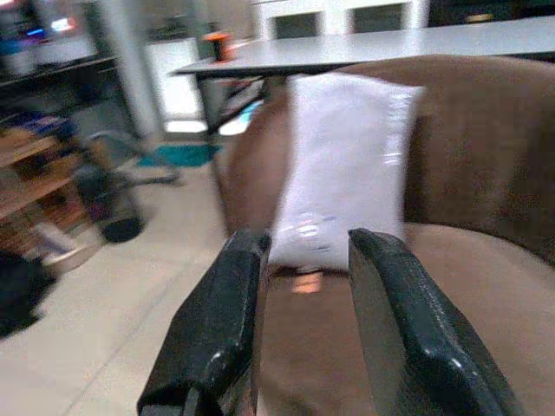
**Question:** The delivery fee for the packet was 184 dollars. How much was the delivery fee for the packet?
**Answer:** 184 dollars.

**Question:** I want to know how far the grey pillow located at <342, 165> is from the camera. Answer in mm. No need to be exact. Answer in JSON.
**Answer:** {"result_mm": 660}

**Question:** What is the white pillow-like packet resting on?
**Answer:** A brown padded seat.

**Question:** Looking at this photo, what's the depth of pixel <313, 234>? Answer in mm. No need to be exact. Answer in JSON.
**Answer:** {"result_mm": 652}

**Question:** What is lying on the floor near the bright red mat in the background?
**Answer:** The mat is teal, not red.

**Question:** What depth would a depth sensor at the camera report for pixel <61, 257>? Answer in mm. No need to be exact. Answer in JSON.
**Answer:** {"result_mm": 1340}

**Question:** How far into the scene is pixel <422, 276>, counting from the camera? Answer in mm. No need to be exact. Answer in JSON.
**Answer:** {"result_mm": 72}

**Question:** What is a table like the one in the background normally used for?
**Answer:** It is used for putting things on or working at.

